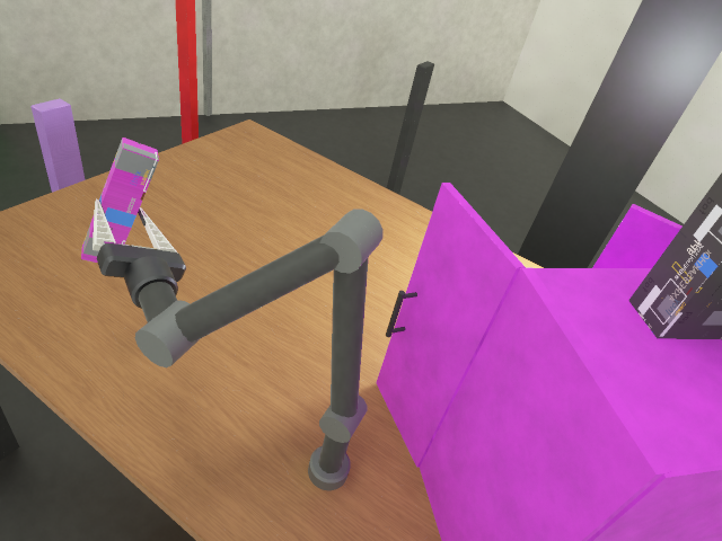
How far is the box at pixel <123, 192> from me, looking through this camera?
Seen from the camera, the box at pixel <123, 192> lies at a depth of 732mm.
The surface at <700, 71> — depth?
The range from the camera to the surface at <700, 71> is 1677mm.
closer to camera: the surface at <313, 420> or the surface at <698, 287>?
Between the surface at <313, 420> and the surface at <698, 287>, the one that comes first in depth is the surface at <698, 287>.
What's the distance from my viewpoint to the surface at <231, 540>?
The range from the camera to the surface at <231, 540> is 790mm.
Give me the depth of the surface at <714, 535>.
The surface at <714, 535> is at a depth of 615mm.
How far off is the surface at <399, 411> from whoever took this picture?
The surface at <399, 411> appears at a camera distance of 975mm.
